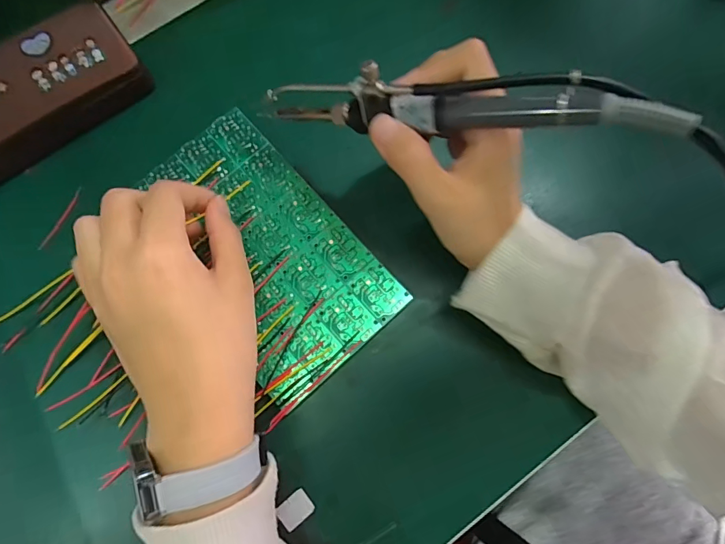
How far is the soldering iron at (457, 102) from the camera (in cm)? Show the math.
Edges: (268, 99), (701, 115)
Real size parallel to the image plane ≈ 19.9 cm
Apparent size = √((701 - 268)² + (115 - 99)²) = 433 px
Focal length ≈ 430 px
Depth = focal length · real size / apparent size = 430 · 19.9 / 433 = 19.8 cm
